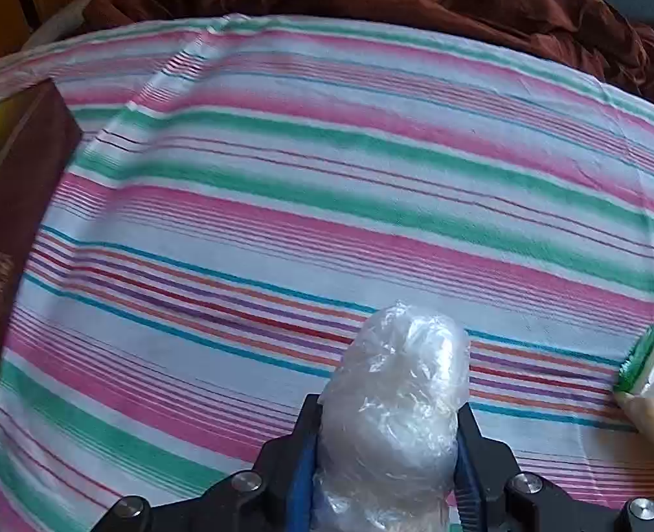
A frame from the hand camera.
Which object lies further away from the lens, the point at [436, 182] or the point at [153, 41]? The point at [153, 41]
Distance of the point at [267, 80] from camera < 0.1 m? No
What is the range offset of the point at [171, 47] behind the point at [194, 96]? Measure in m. Roughly 0.044 m
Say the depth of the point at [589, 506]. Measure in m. Roughly 0.061 m
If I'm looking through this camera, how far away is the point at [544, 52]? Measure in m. Roughly 0.287 m
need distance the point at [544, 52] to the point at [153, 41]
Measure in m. Roughly 0.359 m
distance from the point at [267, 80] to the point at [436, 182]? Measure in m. Roughly 0.138 m
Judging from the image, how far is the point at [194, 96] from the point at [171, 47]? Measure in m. Roughly 0.098 m
